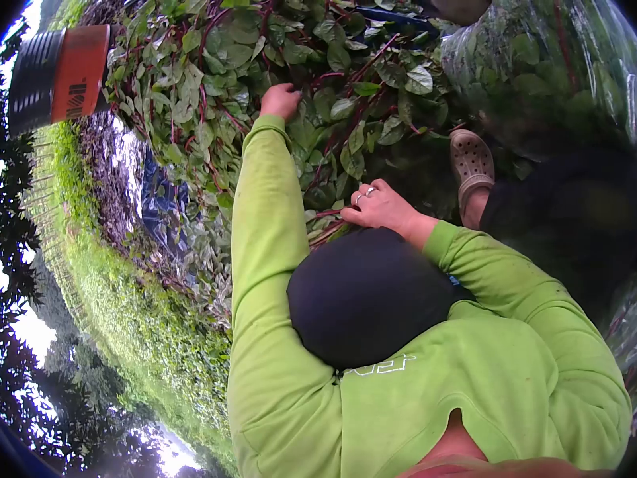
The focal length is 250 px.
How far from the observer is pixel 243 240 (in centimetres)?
28.7

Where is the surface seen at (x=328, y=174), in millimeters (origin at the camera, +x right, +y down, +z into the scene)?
(22, -146, 541)

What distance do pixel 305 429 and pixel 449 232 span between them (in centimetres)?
31.1

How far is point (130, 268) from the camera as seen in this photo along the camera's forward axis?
9.766 ft

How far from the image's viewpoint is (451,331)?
209 millimetres

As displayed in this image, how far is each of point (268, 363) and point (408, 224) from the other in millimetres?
293

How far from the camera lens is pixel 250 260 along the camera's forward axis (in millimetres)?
271

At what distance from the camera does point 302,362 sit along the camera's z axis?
0.206 meters

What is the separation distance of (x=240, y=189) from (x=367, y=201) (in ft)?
0.701

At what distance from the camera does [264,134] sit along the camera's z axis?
1.120 feet

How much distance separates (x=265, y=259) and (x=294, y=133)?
316 mm

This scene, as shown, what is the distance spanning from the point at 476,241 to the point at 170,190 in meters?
1.230

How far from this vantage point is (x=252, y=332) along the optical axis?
0.220m

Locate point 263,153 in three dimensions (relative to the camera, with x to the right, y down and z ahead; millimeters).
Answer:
(-80, -122, 329)

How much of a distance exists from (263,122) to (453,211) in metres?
0.485

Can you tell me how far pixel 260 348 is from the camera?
20.8 cm

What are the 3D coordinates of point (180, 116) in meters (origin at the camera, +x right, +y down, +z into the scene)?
(-0.303, -0.265, 0.421)

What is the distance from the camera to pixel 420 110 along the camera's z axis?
1.558 feet
